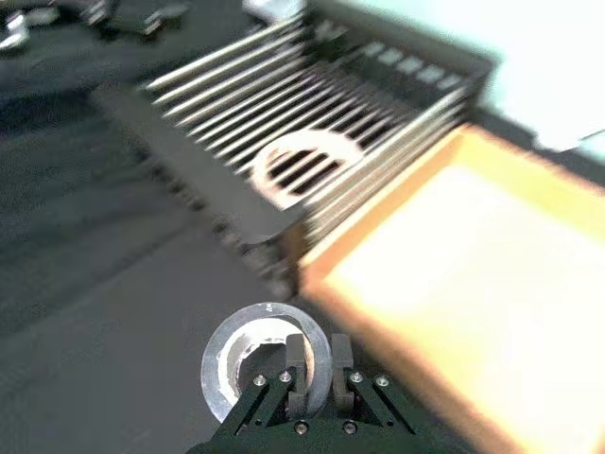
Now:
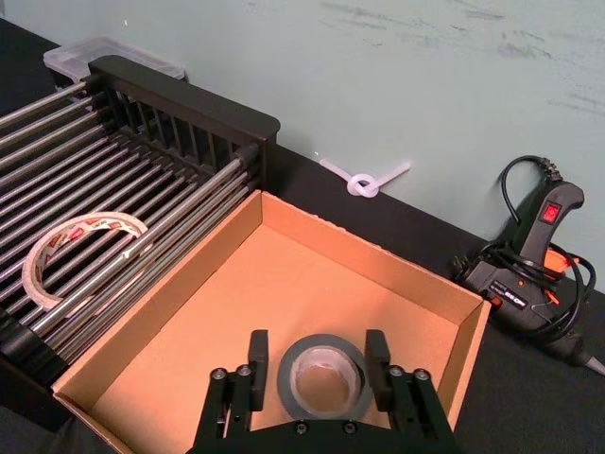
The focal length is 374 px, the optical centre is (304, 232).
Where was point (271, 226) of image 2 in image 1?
[460, 167]
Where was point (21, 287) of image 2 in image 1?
[248, 184]
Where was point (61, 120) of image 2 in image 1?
[277, 48]
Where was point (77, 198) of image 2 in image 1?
[284, 118]
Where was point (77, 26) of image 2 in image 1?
out of view
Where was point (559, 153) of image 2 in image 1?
out of view
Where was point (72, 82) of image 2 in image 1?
[273, 18]
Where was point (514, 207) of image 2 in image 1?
out of view
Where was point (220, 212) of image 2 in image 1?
[430, 141]
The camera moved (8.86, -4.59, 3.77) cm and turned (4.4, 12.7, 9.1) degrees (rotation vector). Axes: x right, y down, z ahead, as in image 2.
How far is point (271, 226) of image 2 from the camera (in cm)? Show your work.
In image 1: (460, 167)
Lens distortion: small
Corrected for the turn = (460, 167) rotated by (-4.4, -12.7, -9.1) degrees = (360, 183)
Shift in x = 360 − 271 = 89 px
Pixels from centre = 360 − 304 = 56 px
Depth = (focal length × move right − pixels from centre × move ahead) / shift = (374 × 8.86 − 56 × 3.77) / 89 = (3313.64 − 211.12) / 89 = 3102.52 / 89 = 34.9 cm
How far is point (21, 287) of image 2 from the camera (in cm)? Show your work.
In image 1: (248, 184)
Lens distortion: small
Corrected for the turn = (248, 184) rotated by (-4.4, -12.7, -9.1) degrees = (155, 228)
Shift in x = 155 − 21 = 134 px
Pixels from centre = 155 − 304 = -149 px
Depth = (focal length × move right − pixels from centre × move ahead) / shift = (374 × 8.86 − (-149) × 3.77) / 134 = (3313.64 − (-561.73)) / 134 = 3875.37 / 134 = 28.9 cm
